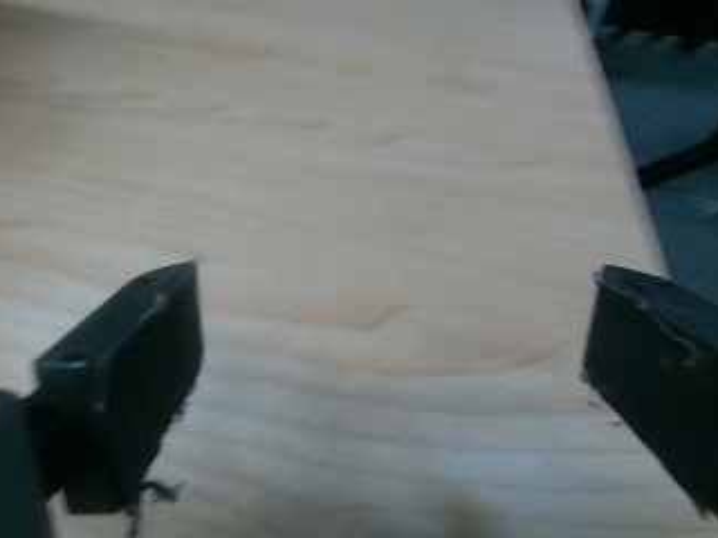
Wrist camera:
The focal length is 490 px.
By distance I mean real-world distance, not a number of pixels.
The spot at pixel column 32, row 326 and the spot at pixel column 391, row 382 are 10.6 centimeters apart.
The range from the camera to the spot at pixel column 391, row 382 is 14.0 centimeters.
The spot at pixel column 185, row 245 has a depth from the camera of 16.7 centimeters.
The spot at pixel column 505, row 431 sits 13.4 centimeters from the camera.
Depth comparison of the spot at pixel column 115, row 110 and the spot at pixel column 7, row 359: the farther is the spot at pixel column 115, row 110.
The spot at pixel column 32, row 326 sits 14.0 centimeters from the camera.
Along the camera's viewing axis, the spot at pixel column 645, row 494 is 12.6 centimeters out.
